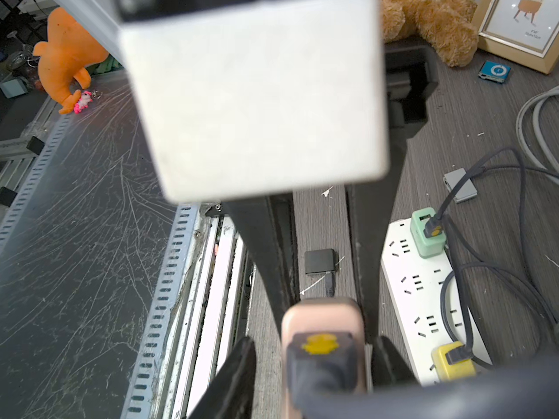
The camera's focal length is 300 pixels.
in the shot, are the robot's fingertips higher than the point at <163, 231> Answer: No.
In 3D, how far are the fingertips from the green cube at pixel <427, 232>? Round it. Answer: 24 cm in a straight line.
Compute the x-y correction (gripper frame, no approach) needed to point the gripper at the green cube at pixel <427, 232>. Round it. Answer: It's 11 cm to the right and 10 cm down.
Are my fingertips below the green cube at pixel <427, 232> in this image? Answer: Yes.
